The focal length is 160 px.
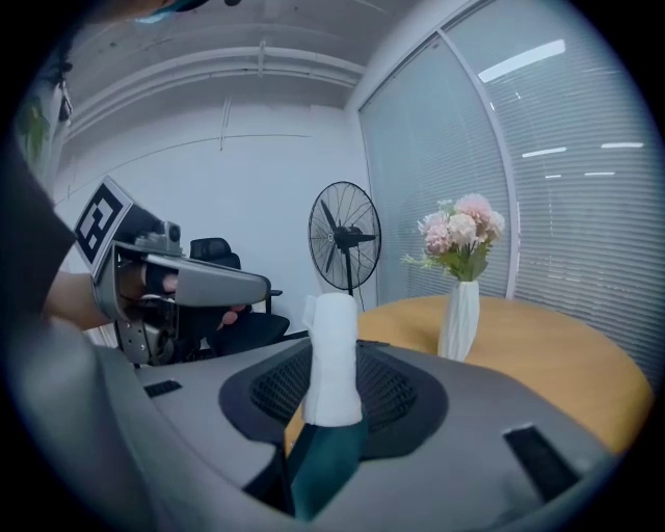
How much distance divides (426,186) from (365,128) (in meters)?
1.01

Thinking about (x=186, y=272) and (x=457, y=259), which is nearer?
(x=186, y=272)

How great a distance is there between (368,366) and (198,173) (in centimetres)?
189.4

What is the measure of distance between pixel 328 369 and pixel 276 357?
43 mm

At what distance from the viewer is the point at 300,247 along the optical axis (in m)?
1.53

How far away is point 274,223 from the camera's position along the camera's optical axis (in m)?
1.42

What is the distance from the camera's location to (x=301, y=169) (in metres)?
1.43

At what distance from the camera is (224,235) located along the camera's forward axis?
1.28 metres

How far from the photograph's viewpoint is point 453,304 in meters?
0.25

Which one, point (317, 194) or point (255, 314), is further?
point (317, 194)

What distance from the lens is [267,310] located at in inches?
52.62

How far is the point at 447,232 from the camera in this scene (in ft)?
0.61

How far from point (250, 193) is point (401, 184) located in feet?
4.32

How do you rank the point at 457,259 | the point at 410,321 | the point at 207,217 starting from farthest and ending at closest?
1. the point at 207,217
2. the point at 410,321
3. the point at 457,259

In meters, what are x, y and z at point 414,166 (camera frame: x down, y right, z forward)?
(-0.673, 0.563, 0.905)

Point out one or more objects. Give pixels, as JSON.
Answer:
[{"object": "green box", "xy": [322, 456]}]

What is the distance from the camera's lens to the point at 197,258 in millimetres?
1008

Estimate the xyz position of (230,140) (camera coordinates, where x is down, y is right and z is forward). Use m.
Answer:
(-1.230, -1.016, 1.147)
